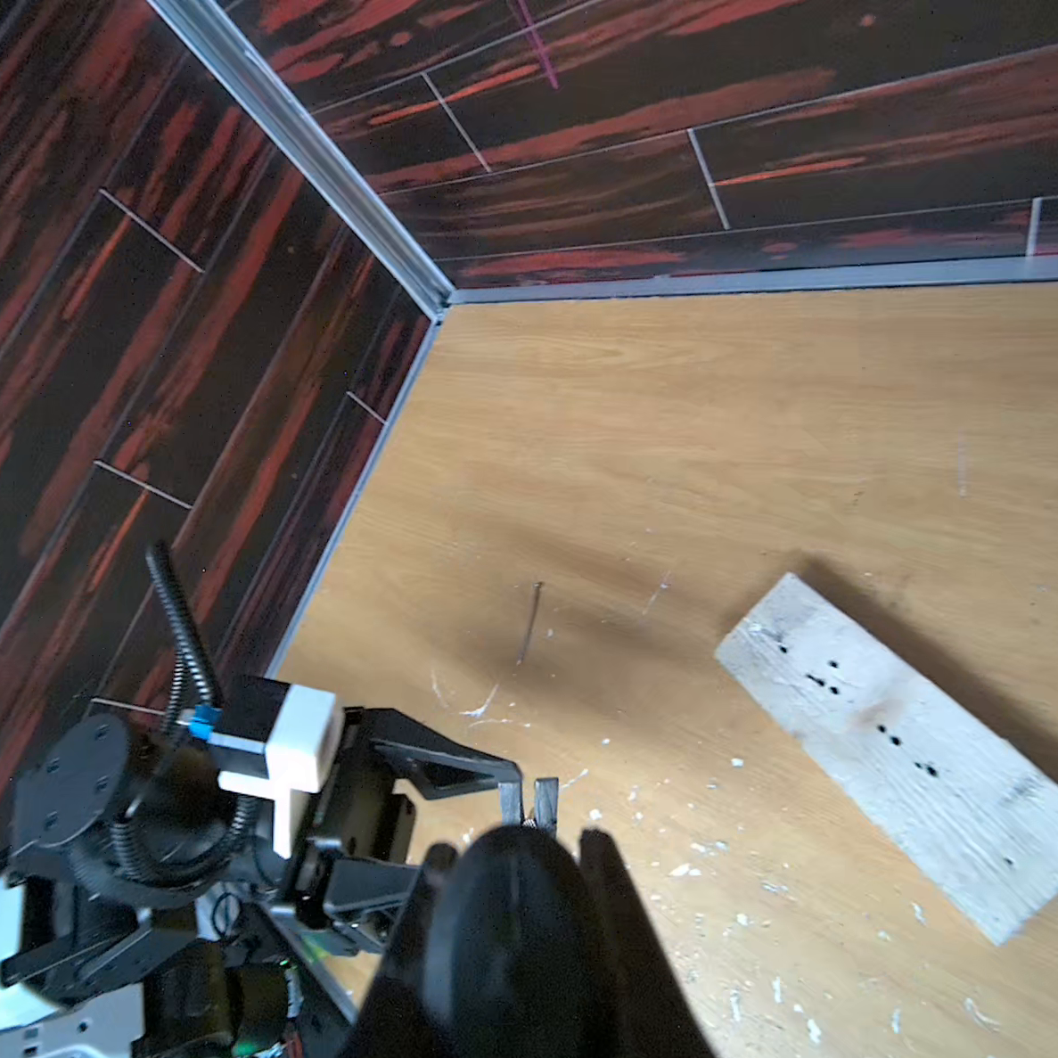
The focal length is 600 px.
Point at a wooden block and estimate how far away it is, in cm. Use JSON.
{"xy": [1001, 837], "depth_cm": 31.4}
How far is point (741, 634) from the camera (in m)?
0.425
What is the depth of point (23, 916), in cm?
30.0
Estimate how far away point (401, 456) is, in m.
0.784
